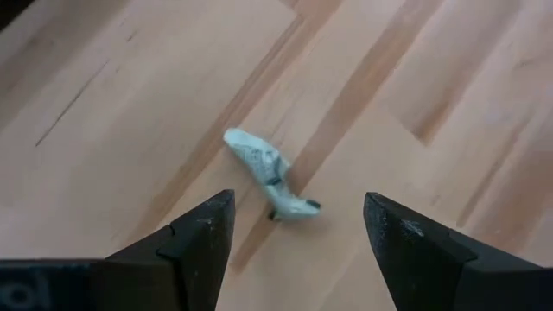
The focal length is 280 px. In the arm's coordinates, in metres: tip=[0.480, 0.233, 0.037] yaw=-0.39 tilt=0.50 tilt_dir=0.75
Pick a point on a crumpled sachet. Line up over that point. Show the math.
Crumpled sachet: at (265, 173)
Spot straight below the gripper: (289, 203)
Offset right in the image ≈ -0.012 m
Offset up in the image ≈ 0.013 m
Image right, in the arm's axes = (cos(yaw), sin(yaw)) = (cos(-0.39), sin(-0.39)) = (0.925, -0.380)
Image up, in the arm's axes = (-sin(yaw), cos(yaw)) = (0.380, 0.925)
Move = offset right · image right + offset up · image up = -0.012 · (0.925, -0.380) + 0.013 · (0.380, 0.925) = (-0.006, 0.017) m
New position = tip + move = (0.480, 0.233) + (-0.006, 0.017) = (0.474, 0.250) m
Length of the move = √((-0.006)² + 0.017²) = 0.018 m
Lined up to begin with (within 0.02 m)? 0.018 < 0.02, so yes
